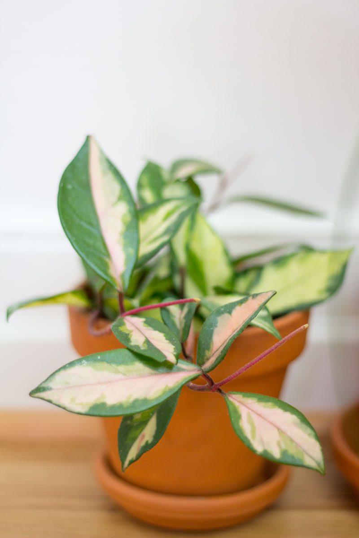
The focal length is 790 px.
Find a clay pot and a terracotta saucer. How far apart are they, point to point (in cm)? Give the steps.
Clay pot: at (202, 418), depth: about 33.9 cm
Terracotta saucer: at (191, 505), depth: about 34.8 cm
Offset across the image: about 4.0 cm
Depth offset = 34.8 - 33.9 = 0.9 cm
Total distance = sqrt(offset across the image^2 + depth offset^2) = sqrt(4.0^2 + 0.9^2) = 4.1 cm
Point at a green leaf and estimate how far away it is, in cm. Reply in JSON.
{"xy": [114, 383], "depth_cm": 28.5}
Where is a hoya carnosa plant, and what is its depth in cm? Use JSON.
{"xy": [177, 244], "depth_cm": 36.2}
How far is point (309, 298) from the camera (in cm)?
35.2
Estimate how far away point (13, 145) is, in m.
0.456
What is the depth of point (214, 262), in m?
0.363
